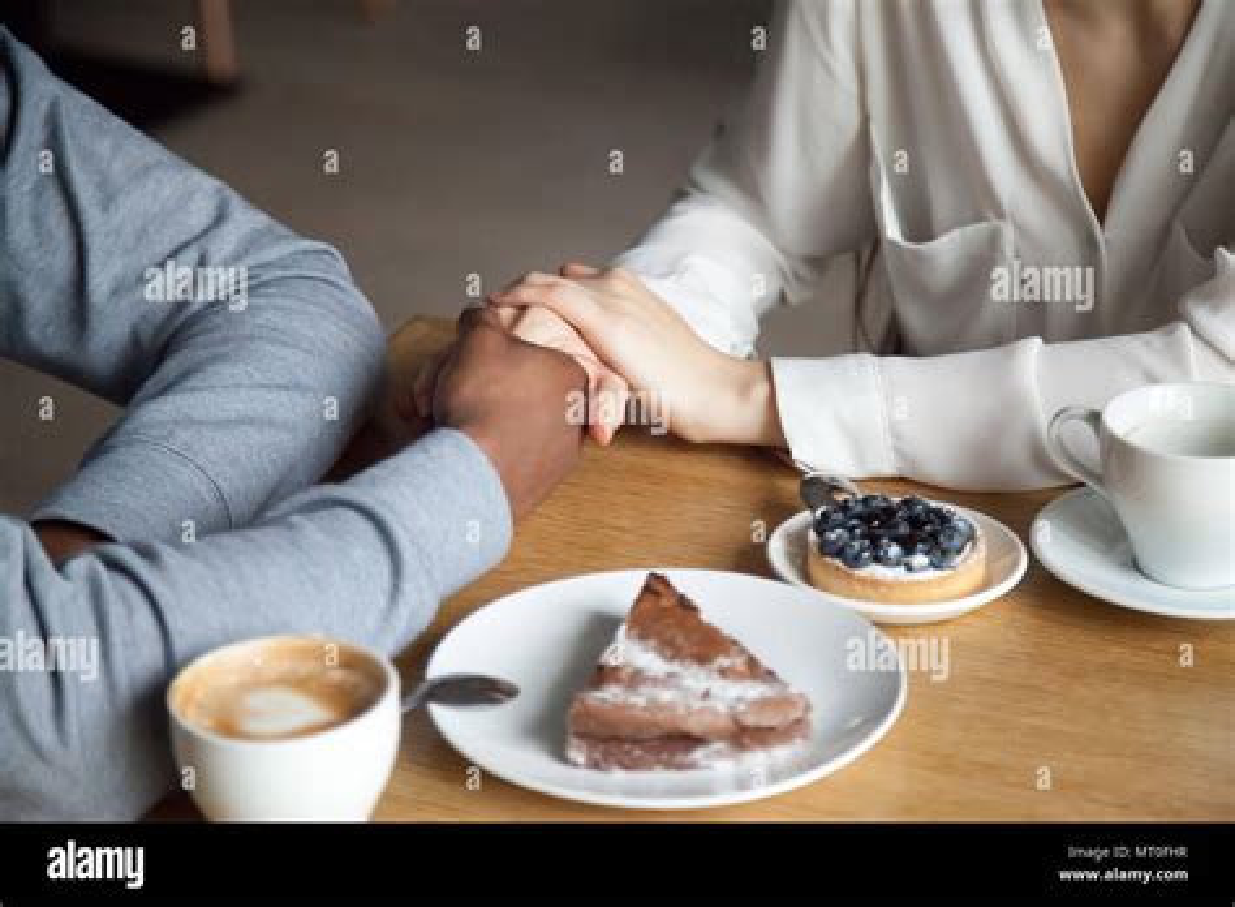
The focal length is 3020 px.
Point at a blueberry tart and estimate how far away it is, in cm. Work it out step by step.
Location: (894, 551)
Edge pixels: (811, 540), (986, 559)
Size in the image = √((986 − 811)² + (559 − 540)²) = 176 px
Real size ≈ 8.5 cm
Distance = focal length × real size / size in the image = 3020 × 8.5 / 176 = 145.9 cm
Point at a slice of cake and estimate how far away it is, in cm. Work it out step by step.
Location: (678, 694)
Edge pixels: (579, 691), (809, 702)
Size in the image = √((809 − 579)² + (702 − 691)²) = 230 px
Real size ≈ 10.1 cm
Distance = focal length × real size / size in the image = 3020 × 10.1 / 230 = 132.6 cm
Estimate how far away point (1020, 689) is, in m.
1.40
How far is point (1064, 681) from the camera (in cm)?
140.4
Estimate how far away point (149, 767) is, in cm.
129.6
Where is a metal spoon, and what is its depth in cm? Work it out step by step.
Location: (462, 691)
Edge pixels: (405, 697), (517, 689)
Size in the image = √((517 − 405)² + (697 − 689)²) = 112 px
Real size ≈ 5.1 cm
Distance = focal length × real size / size in the image = 3020 × 5.1 / 112 = 137.5 cm
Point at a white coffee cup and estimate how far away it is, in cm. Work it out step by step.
Location: (285, 731)
Edge pixels: (173, 733), (399, 725)
Size in the image = √((399 − 173)² + (733 − 725)²) = 226 px
Real size ≈ 9.3 cm
Distance = focal length × real size / size in the image = 3020 × 9.3 / 226 = 124.3 cm
